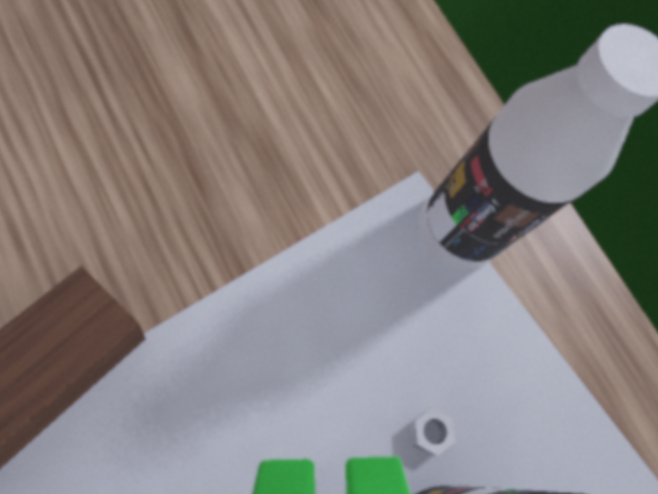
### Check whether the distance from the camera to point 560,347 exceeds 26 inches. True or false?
False

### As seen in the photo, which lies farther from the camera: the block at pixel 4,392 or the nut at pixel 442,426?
The nut

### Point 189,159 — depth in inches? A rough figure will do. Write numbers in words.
Thirteen inches

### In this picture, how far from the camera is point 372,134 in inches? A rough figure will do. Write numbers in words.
Fourteen inches

